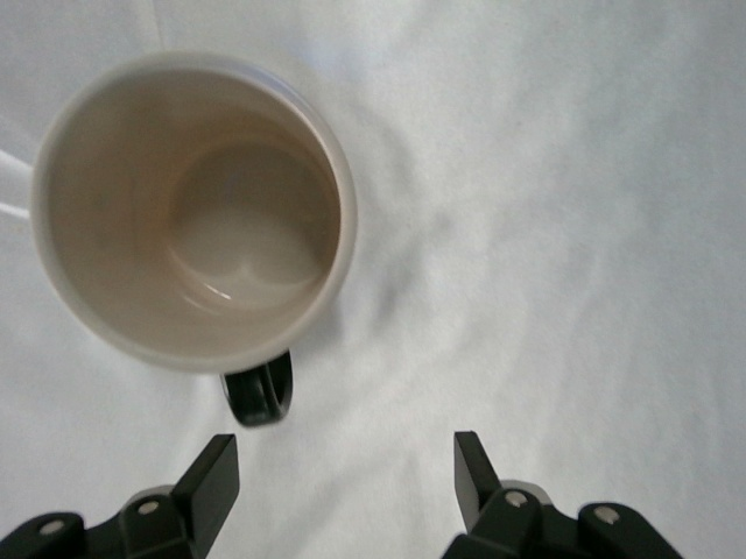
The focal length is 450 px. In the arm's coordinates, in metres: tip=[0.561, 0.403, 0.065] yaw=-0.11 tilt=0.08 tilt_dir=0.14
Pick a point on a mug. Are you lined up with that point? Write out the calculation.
Mug: at (191, 210)
Going straight down, the gripper lands at: (343, 387)
Error right in the picture ≈ -0.070 m
Error up in the picture ≈ 0.089 m
Picture right, in the arm's axes = (cos(yaw), sin(yaw)) = (cos(-0.11), sin(-0.11)) = (0.994, -0.110)
Picture up, in the arm's axes = (-sin(yaw), cos(yaw)) = (0.110, 0.994)
Move = error right × picture right + error up × picture up = -0.070 × (0.994, -0.110) + 0.089 × (0.110, 0.994) = (-0.060, 0.096) m
Goal = tip + move = (0.561, 0.403) + (-0.060, 0.096) = (0.501, 0.499) m
Length of the move = √((-0.060)² + 0.096²) = 0.113 m
Lined up (within 0.02 m)? 0.113 ≥ 0.02, so no
